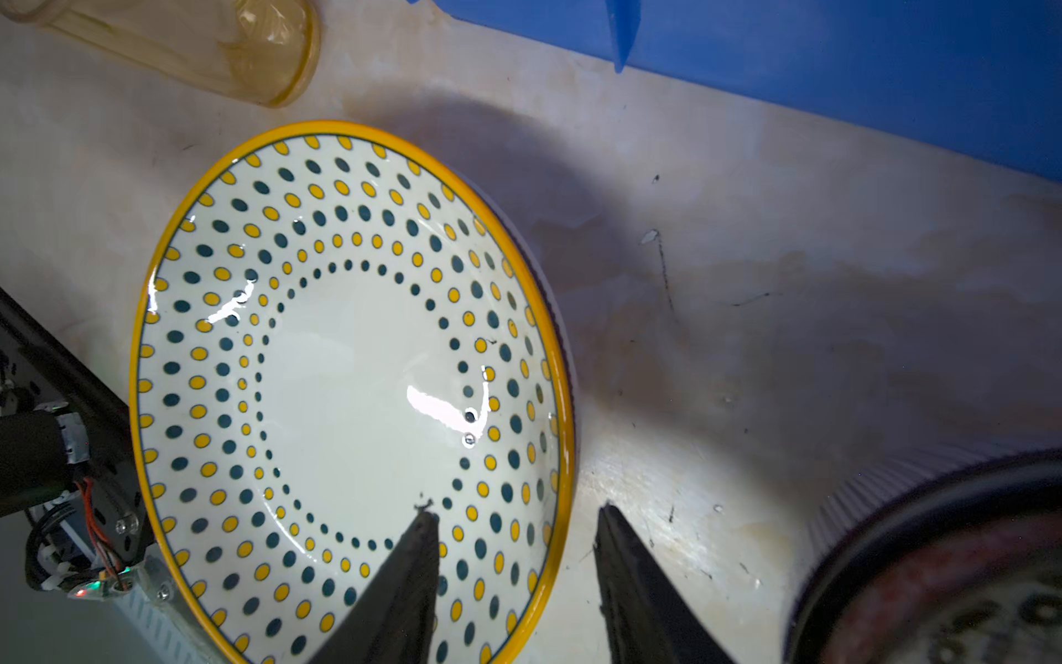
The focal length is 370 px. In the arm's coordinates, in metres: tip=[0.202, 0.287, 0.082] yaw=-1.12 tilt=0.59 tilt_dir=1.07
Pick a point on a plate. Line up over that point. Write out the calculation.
Plate: pixel (348, 381)
Where the gripper would land: (542, 483)
Offset right in the image ≈ -0.105 m
Offset up in the image ≈ 0.021 m
Image right, in the arm's axes = (cos(yaw), sin(yaw)) = (cos(-1.12), sin(-1.12)) = (0.436, -0.900)
Image up, in the arm's axes = (-sin(yaw), cos(yaw)) = (0.900, 0.436)
Move = offset right × image right + offset up × image up = -0.105 × (0.436, -0.900) + 0.021 × (0.900, 0.436) = (-0.027, 0.104) m
New position = tip + move = (0.202, 0.287) + (-0.027, 0.104) = (0.175, 0.391) m
Length of the move = √((-0.027)² + 0.104²) = 0.107 m
Lined up before the move (within 0.02 m)? 0.107 ≥ 0.02, so no
